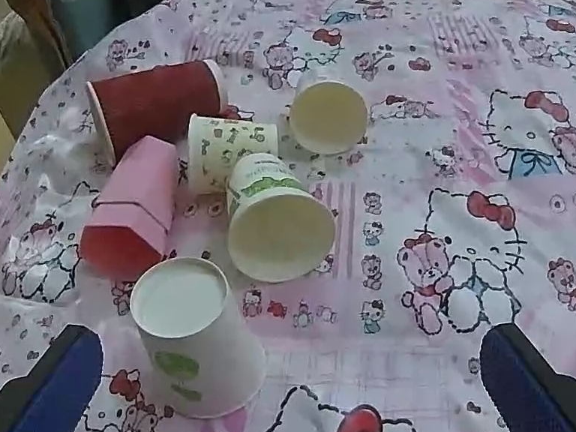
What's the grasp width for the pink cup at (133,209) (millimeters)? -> 61
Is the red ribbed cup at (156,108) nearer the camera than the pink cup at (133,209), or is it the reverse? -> pink cup
